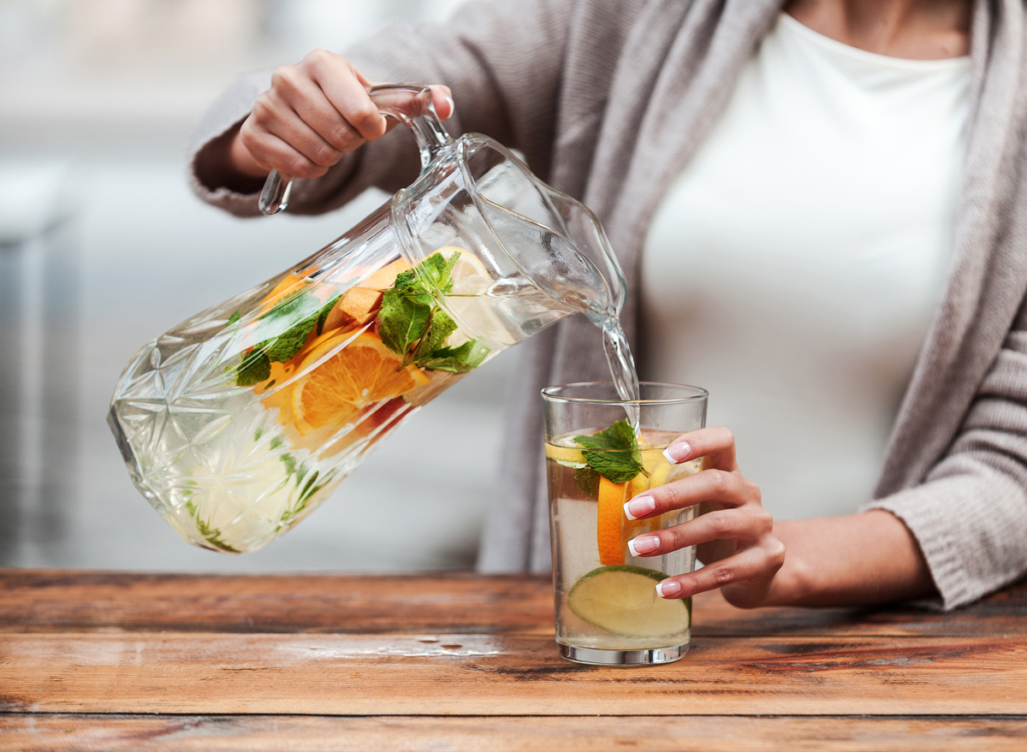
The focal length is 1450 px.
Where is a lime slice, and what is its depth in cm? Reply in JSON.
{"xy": [628, 603], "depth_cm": 68.6}
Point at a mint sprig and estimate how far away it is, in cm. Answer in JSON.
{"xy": [425, 320], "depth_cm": 67.7}
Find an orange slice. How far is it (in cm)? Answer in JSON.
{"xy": [348, 381], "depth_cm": 69.2}
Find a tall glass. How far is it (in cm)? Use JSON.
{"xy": [602, 525], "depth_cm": 67.5}
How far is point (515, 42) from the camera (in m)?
0.997
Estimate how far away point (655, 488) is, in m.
0.673
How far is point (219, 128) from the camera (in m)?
0.854
